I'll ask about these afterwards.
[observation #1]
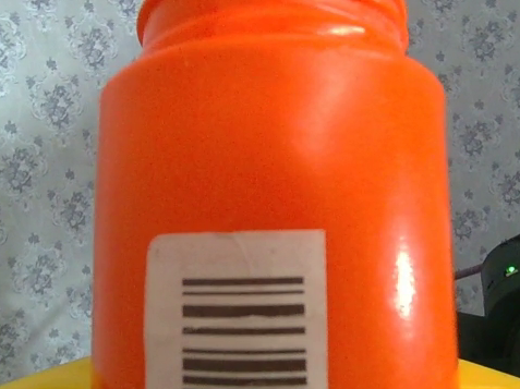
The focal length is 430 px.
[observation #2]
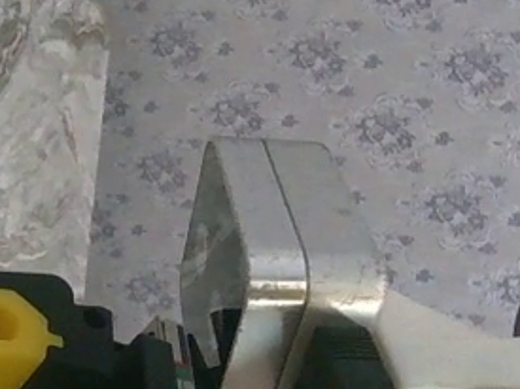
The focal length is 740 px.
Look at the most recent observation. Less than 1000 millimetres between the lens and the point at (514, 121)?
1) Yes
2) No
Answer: 1
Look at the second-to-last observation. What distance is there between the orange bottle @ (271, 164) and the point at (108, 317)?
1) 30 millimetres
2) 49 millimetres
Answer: 1
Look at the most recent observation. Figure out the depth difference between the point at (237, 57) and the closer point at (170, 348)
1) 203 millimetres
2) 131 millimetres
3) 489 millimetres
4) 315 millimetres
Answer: 3
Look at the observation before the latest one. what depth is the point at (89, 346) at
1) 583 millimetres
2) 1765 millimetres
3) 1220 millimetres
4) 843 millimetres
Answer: 1
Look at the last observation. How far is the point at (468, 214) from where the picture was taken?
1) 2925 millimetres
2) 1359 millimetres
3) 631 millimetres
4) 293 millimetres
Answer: 3
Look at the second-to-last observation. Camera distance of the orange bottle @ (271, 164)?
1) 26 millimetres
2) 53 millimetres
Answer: 2
